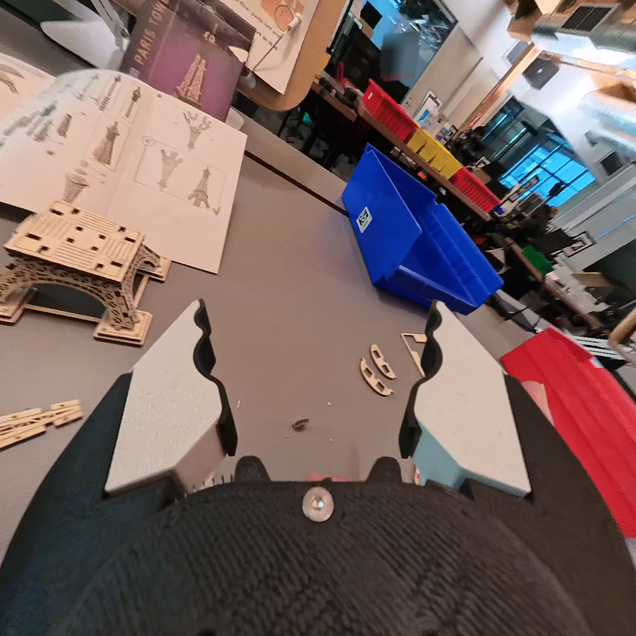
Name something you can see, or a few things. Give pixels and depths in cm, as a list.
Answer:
- red bin (578, 396): 40.9 cm
- kit box (185, 58): 26.0 cm
- blue bin (413, 240): 33.8 cm
- instruction sheet (137, 155): 22.7 cm

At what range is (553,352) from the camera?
45.4cm

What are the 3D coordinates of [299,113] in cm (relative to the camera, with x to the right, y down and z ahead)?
(-21.5, -239.7, 312.2)

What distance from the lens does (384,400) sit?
270mm

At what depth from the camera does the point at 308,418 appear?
209mm

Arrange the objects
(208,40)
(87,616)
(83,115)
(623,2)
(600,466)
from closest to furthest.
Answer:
(87,616) < (83,115) < (208,40) < (600,466) < (623,2)

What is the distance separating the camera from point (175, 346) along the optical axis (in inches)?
3.66

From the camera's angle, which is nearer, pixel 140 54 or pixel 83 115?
pixel 83 115

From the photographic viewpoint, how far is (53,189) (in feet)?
0.60

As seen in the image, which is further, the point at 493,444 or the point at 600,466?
the point at 600,466

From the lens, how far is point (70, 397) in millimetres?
139

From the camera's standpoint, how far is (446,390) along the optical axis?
7.8 cm

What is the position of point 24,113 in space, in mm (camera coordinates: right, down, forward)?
(-221, -154, 201)

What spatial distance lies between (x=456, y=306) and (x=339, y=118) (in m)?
1.58

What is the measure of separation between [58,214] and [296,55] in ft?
1.09

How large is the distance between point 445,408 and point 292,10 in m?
0.45

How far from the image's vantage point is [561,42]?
3.83m

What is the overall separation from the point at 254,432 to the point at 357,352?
14.5cm
